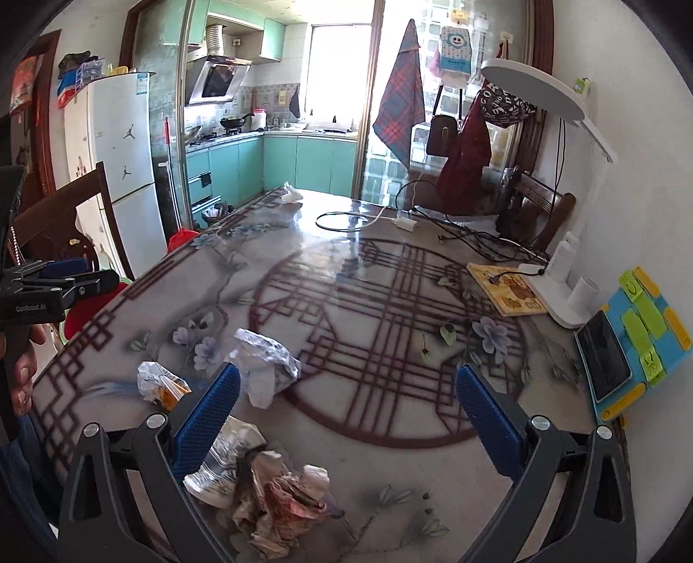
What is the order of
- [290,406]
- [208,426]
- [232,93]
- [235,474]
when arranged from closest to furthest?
[208,426], [235,474], [290,406], [232,93]

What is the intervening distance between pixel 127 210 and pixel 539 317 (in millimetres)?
2075

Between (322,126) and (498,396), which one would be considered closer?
(498,396)

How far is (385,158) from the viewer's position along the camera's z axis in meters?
1.140

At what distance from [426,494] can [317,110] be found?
341.6cm

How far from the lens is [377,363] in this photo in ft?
1.008

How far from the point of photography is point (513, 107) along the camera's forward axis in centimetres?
65.4

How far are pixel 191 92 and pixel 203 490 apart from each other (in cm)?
285.4

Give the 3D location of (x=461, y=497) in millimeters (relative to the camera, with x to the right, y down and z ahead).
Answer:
(109, 203, 173)

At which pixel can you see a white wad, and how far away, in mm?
[267,360], 223 mm

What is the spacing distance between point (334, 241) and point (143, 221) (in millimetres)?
1691

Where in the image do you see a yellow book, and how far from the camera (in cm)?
(506, 288), 45.6 cm

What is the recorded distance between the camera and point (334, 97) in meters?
2.584

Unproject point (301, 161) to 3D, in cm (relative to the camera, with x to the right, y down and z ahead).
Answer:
(-48.6, -129.4, 264.1)

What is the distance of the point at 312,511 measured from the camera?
5.39 inches

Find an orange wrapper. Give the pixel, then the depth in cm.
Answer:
(160,384), 20.7 cm

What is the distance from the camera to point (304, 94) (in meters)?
2.644

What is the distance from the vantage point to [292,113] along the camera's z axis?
2791 millimetres

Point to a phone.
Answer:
[605,355]

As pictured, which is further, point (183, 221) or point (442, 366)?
point (183, 221)

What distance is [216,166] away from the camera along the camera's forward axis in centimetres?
205.0
